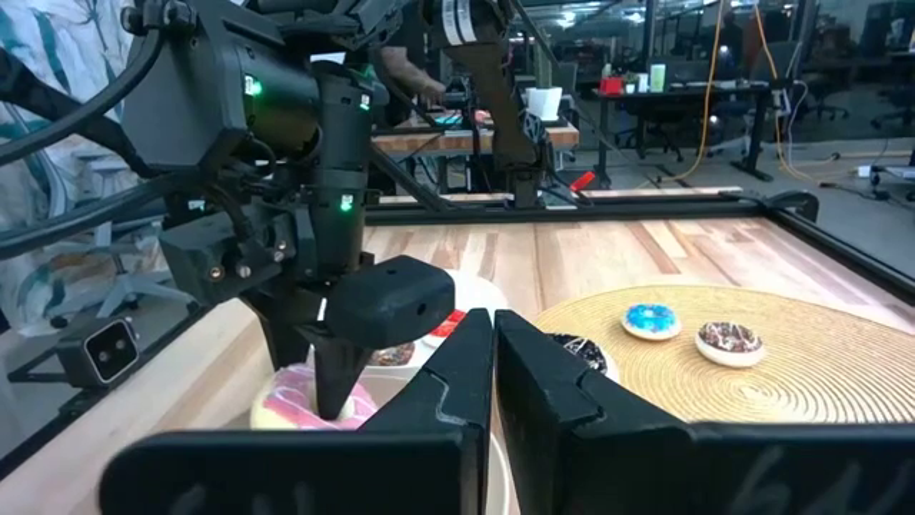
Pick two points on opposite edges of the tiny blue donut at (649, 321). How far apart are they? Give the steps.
Physical size ≈ 4.7 cm
Edges: (624, 321), (678, 321)
Size in pixels = 678 - 624 = 54 px
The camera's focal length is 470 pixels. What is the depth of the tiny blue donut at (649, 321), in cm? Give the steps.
Depth = focal length * physical size / size in pixels = 470 * 4.7 / 54 = 40.9 cm
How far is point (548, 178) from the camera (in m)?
0.795
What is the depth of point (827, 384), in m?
0.345
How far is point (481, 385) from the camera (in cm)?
6.9
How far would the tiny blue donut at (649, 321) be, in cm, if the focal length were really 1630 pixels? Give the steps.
Depth = focal length * physical size / size in pixels = 1630 * 4.7 / 54 = 141.9 cm
